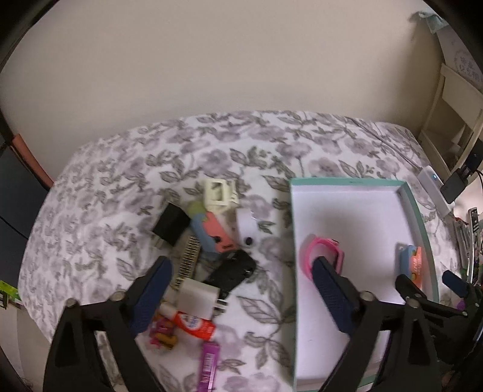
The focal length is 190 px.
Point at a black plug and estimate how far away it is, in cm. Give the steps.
Location: (171, 226)
Edge pixels: (161, 239), (182, 209)
Apparent span = √((182 − 161)² + (239 − 209)²) = 37 px
True span ≈ 5.0 cm
Distance = focal length × true span / apparent span = 190 × 5.0 / 37 = 25.7 cm
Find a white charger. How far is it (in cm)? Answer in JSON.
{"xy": [199, 297], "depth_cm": 18.1}
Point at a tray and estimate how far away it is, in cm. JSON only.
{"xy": [353, 182], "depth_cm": 25.4}
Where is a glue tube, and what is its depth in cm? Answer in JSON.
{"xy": [195, 326], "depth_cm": 17.7}
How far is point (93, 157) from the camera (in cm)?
46.3
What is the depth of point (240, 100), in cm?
42.6
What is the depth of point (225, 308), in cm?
20.2
